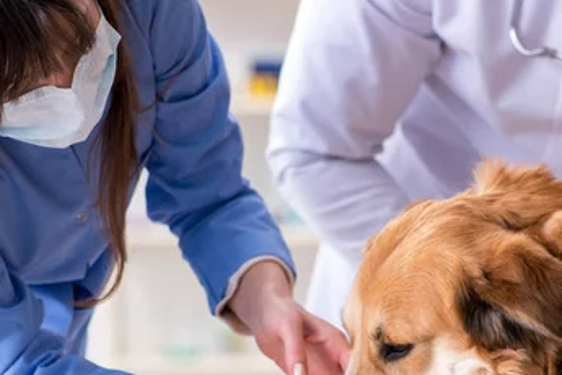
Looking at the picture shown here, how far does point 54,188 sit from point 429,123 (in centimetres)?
80

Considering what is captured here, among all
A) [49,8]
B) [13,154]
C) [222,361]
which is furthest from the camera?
[222,361]

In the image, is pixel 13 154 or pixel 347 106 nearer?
pixel 13 154

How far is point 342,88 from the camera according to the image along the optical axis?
2.06 meters

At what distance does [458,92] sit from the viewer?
83.6 inches

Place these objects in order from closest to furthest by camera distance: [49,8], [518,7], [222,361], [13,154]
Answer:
[49,8]
[13,154]
[518,7]
[222,361]

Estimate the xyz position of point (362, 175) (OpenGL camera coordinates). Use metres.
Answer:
(0.14, 0.02, -2.14)

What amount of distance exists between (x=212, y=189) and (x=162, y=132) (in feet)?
0.41

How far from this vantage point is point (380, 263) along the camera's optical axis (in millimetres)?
1562

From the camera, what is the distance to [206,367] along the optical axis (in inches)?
179

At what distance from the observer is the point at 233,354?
15.6ft

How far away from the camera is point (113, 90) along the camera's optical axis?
1.65 m

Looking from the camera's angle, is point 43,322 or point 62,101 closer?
point 62,101

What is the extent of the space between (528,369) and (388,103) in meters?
0.74

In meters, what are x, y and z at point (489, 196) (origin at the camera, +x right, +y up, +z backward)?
(0.27, -0.01, -1.58)

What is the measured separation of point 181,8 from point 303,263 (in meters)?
3.10

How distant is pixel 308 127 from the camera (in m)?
2.11

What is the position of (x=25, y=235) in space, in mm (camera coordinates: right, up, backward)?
(-356, -67, -1717)

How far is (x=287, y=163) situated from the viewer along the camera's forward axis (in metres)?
2.16

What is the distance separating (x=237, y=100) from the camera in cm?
457

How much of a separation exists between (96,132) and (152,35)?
0.16m

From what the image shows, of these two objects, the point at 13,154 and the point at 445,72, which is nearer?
the point at 13,154

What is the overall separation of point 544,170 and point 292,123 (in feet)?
1.96
